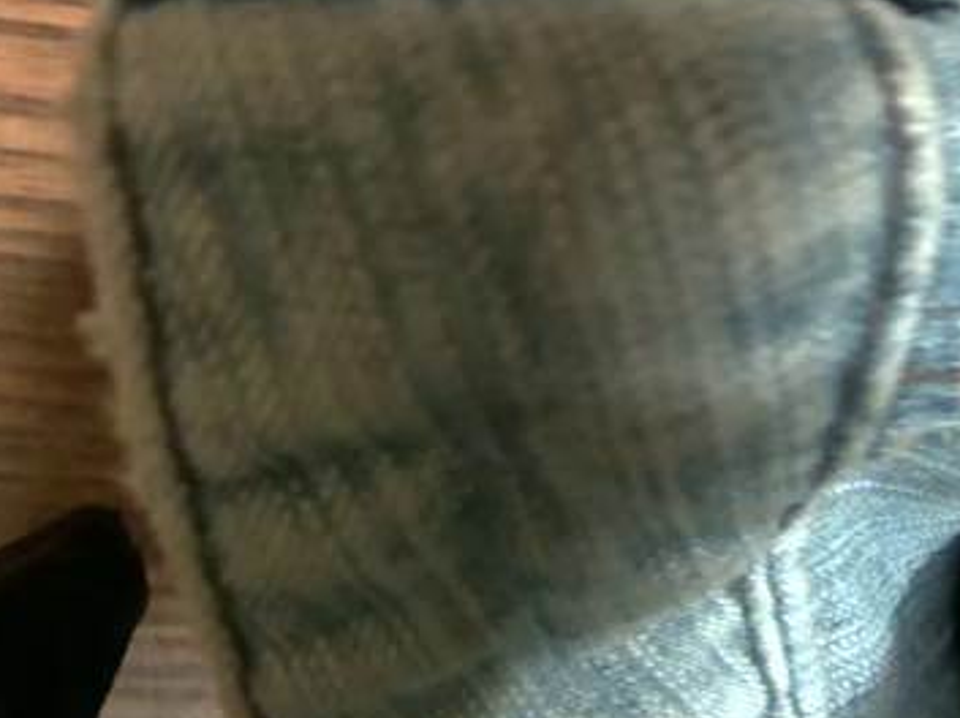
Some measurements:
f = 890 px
What distance is the denim located at (678,401) from the robot's fingertips? Answer: About 2.4 cm
